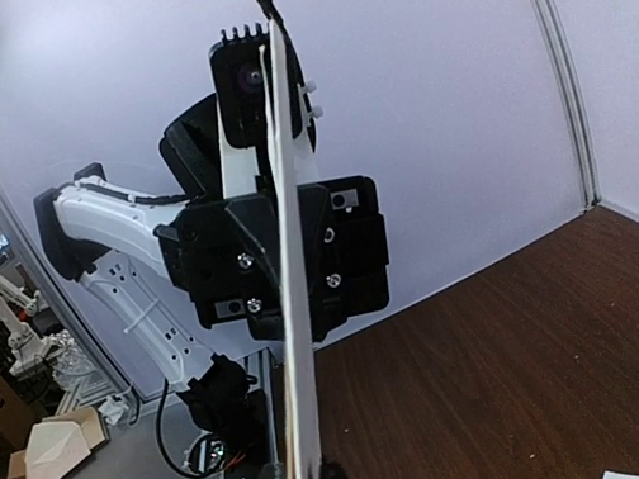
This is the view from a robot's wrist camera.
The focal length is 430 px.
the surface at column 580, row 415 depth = 16 inches.
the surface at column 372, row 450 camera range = 19 inches.
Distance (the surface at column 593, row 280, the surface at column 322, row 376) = 18 inches.
